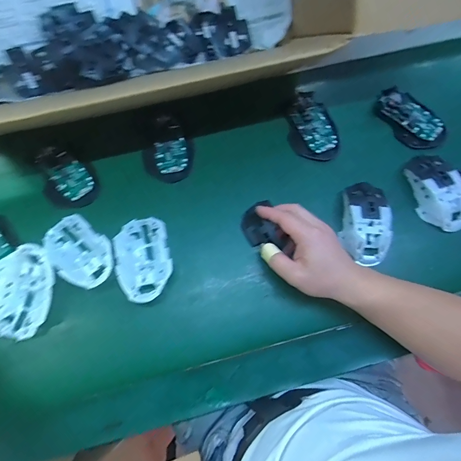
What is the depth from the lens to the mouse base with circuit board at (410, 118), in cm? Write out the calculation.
Edges: (378, 96), (441, 144)
True size across the line of sight ~ 12.1 cm
Size in the image = sqrt((441 - 378)**2 + (144 - 96)**2) = 79 px
Focal length ~ 330 px
Depth = focal length * true size / size in the image = 330 * 12.1 / 79 = 50.5 cm
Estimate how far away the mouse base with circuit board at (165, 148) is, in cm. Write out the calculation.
Edges: (168, 114), (168, 183)
True size across the line of sight ~ 10.6 cm
Size in the image = 183 - 114 = 69 px
Depth = focal length * true size / size in the image = 330 * 10.6 / 69 = 50.7 cm
